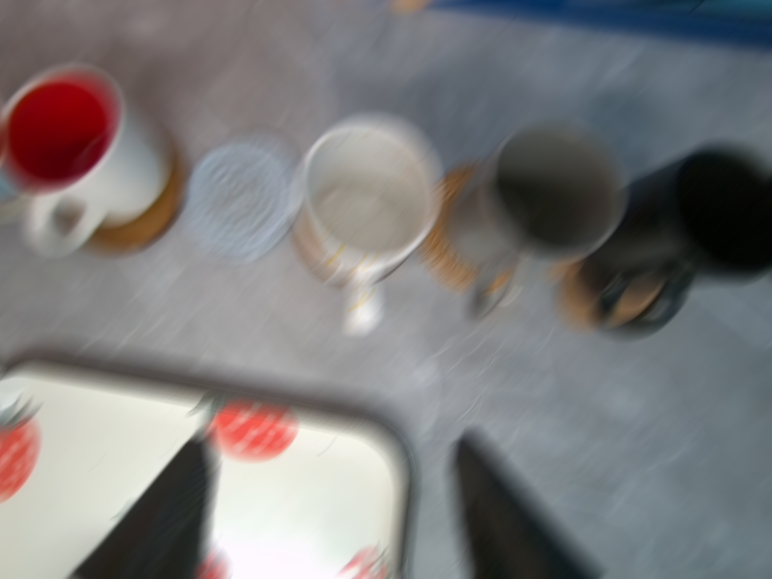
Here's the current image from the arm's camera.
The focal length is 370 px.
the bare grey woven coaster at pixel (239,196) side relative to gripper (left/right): left
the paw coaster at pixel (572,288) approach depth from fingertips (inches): 8.1
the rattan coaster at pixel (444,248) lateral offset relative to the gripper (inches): 3.8 right
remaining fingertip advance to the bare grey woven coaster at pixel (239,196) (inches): 10.2
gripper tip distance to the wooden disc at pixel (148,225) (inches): 11.5
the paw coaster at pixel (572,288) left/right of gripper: right
